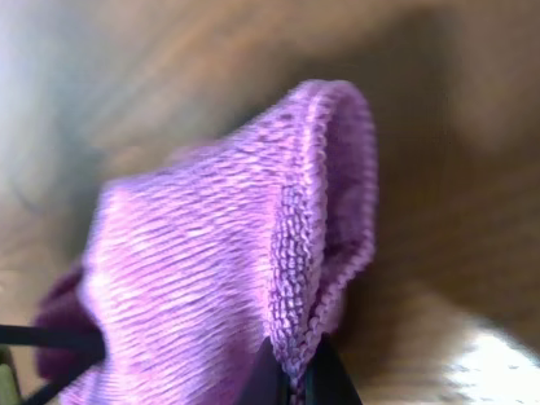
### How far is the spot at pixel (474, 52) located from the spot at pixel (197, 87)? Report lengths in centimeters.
10.9 centimeters

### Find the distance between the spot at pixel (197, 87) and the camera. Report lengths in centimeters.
17.1 centimeters

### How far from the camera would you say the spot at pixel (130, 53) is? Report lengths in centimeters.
20.7 centimeters

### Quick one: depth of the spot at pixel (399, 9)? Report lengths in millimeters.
106 millimeters

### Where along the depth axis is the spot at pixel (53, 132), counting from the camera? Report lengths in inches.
11.6 inches

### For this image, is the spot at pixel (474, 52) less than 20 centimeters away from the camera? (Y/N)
Y

